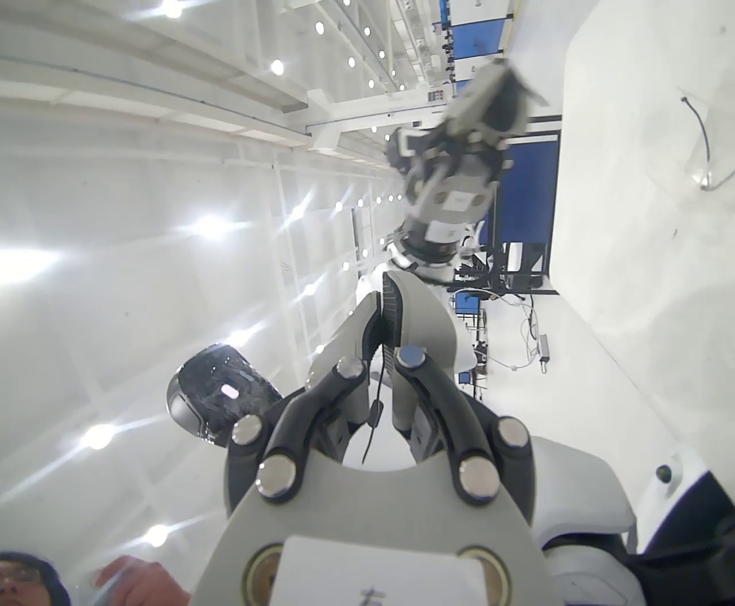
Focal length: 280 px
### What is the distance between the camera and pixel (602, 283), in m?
0.494 meters

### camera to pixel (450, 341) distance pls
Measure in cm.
10.1 centimeters

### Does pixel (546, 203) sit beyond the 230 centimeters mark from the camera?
no

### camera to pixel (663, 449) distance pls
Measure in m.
1.008 meters

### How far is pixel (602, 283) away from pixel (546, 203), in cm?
124.5 centimeters

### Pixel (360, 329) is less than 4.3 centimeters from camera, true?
no

